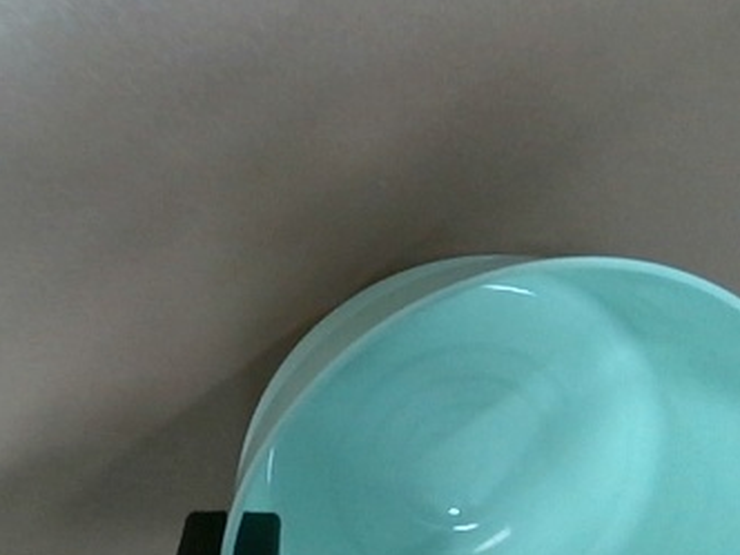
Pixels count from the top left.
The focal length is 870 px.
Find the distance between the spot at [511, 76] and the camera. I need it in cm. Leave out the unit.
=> 16.6
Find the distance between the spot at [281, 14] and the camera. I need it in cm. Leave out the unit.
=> 15.2
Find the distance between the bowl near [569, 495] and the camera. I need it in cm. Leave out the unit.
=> 20.3
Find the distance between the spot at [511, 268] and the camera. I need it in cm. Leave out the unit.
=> 14.7
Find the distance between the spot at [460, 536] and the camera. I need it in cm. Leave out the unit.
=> 20.1
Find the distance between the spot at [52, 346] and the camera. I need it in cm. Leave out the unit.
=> 16.1
